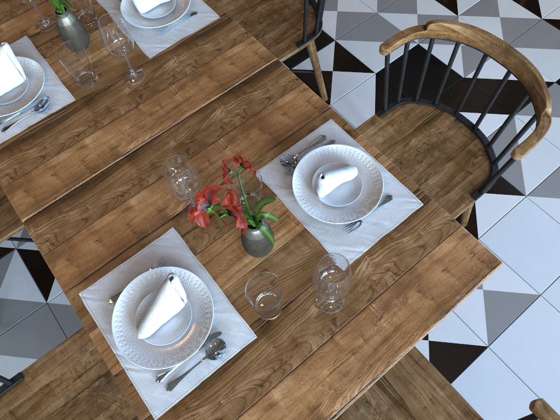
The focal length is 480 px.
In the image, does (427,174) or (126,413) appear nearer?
(126,413)

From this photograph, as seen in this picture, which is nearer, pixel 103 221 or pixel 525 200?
pixel 103 221

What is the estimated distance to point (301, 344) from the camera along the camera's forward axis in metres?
1.07

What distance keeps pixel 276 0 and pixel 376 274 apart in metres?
1.34

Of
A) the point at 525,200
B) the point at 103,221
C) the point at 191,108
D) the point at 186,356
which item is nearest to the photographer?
the point at 186,356

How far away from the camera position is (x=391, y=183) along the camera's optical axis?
4.11 feet

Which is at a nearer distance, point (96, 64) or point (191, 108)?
point (191, 108)

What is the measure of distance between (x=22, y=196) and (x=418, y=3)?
2223 millimetres

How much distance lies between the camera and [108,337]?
3.62 ft

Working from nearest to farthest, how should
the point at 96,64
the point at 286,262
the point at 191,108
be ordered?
the point at 286,262, the point at 191,108, the point at 96,64

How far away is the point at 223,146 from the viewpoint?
1335 mm

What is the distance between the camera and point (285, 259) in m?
1.17

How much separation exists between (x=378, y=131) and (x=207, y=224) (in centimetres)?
93

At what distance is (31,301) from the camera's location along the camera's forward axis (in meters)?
1.94

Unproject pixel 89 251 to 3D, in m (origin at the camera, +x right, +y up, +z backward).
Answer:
(-0.47, -0.15, -1.21)

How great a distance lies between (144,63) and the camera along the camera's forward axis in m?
1.50

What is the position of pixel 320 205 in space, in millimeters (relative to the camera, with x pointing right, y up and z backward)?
(102, -42, -1228)

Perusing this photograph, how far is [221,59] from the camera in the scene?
1488 mm

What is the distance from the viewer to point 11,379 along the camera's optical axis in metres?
1.34

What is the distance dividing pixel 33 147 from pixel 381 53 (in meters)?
1.05

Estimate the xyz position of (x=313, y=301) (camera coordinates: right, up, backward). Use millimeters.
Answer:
(76, -258, -1118)

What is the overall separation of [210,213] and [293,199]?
22 centimetres

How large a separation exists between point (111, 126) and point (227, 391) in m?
0.80
